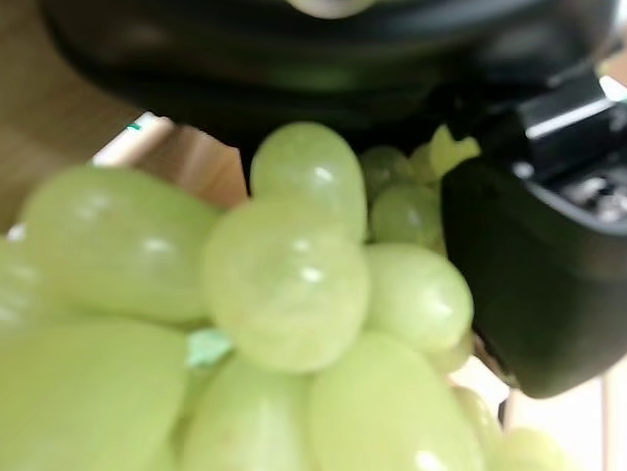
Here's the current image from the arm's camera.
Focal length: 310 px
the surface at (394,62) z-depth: 0.049 meters
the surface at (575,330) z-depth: 0.058 meters
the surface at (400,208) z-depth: 0.072 meters
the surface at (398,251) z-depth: 0.063 meters
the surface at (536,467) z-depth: 0.076 meters
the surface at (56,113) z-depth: 0.081 meters
